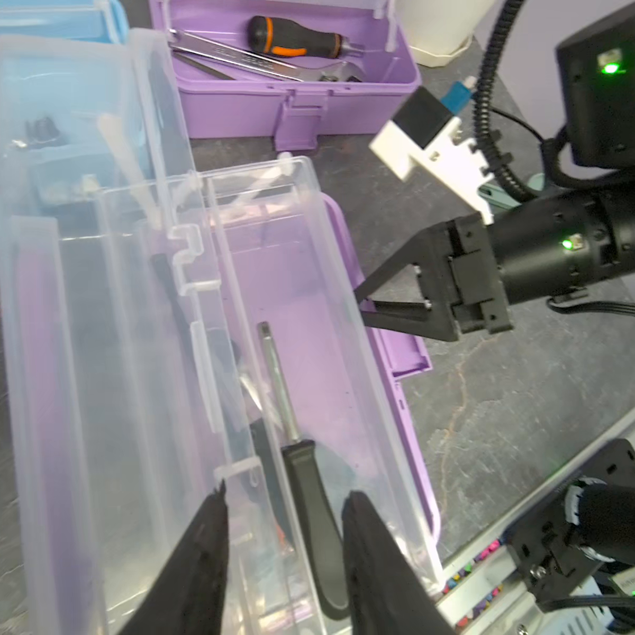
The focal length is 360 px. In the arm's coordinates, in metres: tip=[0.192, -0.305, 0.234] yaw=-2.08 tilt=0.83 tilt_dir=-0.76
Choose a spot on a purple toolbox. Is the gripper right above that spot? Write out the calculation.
Purple toolbox: at (254, 104)
Spot straight below the gripper: (208, 464)
Gap right in the picture ≈ 0.023 m
Gap up in the picture ≈ 0.310 m
Picture right, in the arm's axes = (cos(yaw), sin(yaw)) = (cos(-2.08), sin(-2.08)) = (-0.487, -0.873)
Picture up, in the arm's axes = (-sin(yaw), cos(yaw)) = (0.873, -0.487)
Move = gap right * picture right + gap up * picture up = 0.023 * (-0.487, -0.873) + 0.310 * (0.873, -0.487) = (0.259, -0.171) m
New position = tip + move = (0.192, -0.305) + (0.259, -0.171) = (0.451, -0.476) m
Length of the move = sqrt(0.259^2 + (-0.171)^2) = 0.310 m
Lined up (within 0.02 m)? 0.310 >= 0.02, so no
